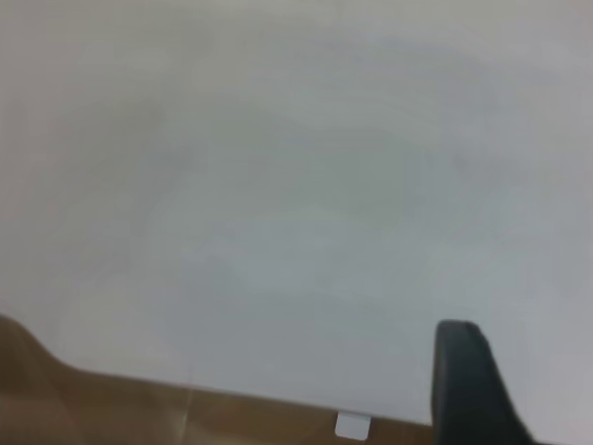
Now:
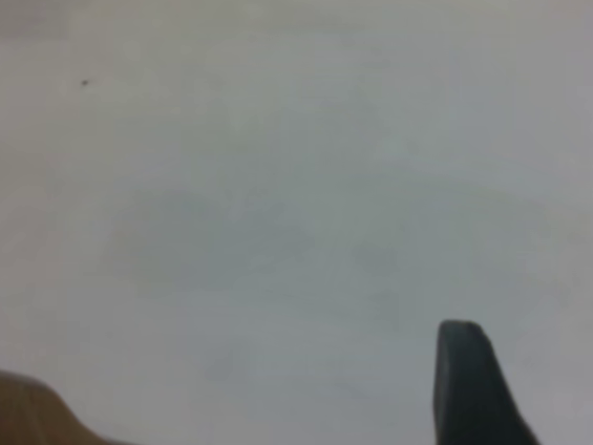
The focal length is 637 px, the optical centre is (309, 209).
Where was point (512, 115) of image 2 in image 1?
[497, 0]
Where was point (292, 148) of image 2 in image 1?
[258, 46]
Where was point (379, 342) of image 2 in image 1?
[360, 256]
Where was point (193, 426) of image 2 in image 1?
[173, 352]
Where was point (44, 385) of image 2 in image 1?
[11, 319]
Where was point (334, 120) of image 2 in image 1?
[303, 11]
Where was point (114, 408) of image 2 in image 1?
[89, 339]
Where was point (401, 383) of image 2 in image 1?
[383, 296]
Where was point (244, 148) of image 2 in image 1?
[204, 48]
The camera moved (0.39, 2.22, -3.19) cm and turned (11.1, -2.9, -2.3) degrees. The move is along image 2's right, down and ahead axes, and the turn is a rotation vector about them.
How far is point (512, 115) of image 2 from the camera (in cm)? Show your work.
Same point in image 1: (497, 0)
Lens distortion: small
Corrected for the turn = (497, 0) rotated by (-11.1, 2.9, 2.3) degrees = (530, 136)
Parallax in y = 136 - 115 = 21 px
Pixels from centre = 136 - 209 = -73 px
Depth = (focal length * move down - pixels from centre * move ahead) / parallax = (637 * 2.22 - (-73) * (-3.19)) / 21 = (1414.14 - 232.87) / 21 = 1181.27 / 21 = 56.3 cm
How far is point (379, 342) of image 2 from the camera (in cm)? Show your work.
Same point in image 1: (360, 256)
Lens distortion: small
Corrected for the turn = (360, 256) rotated by (-11.1, 2.9, 2.3) degrees = (390, 387)
Parallax in y = 387 - 342 = 45 px
Pixels from centre = 387 - 209 = 178 px
Depth = (focal length * move down - pixels from centre * move ahead) / parallax = (637 * 2.22 - 178 * (-3.19)) / 45 = (1414.14 - (-567.82)) / 45 = 1981.96 / 45 = 44.0 cm
